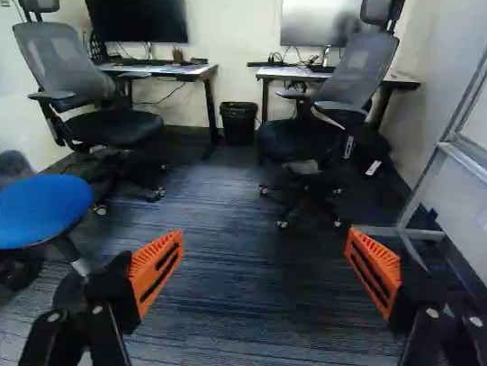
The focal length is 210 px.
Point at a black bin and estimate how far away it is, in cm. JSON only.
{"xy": [238, 123], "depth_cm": 215.8}
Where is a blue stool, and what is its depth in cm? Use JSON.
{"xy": [35, 208], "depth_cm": 66.1}
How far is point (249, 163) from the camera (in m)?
2.026
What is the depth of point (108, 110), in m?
1.478
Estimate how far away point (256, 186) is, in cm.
173.2
